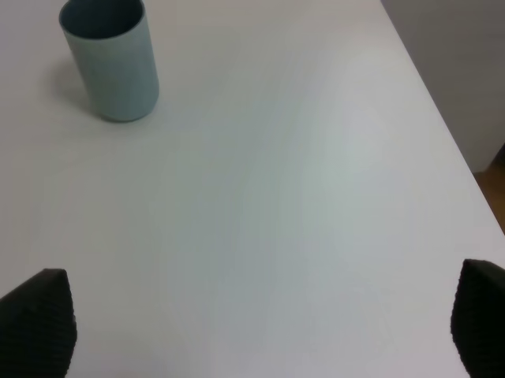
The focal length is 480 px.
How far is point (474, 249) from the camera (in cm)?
40.4
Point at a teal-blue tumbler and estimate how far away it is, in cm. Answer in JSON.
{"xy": [111, 59], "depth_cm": 40.2}
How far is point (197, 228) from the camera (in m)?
0.40
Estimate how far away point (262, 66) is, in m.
0.54
